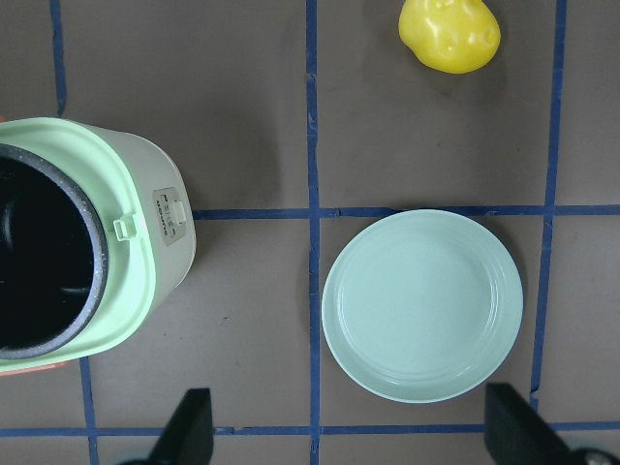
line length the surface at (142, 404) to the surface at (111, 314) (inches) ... 10
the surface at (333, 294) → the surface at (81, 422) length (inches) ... 12
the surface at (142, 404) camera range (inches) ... 19
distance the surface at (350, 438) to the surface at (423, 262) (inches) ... 8
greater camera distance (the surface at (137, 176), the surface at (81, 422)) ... surface at (81, 422)
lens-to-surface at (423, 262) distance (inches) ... 18
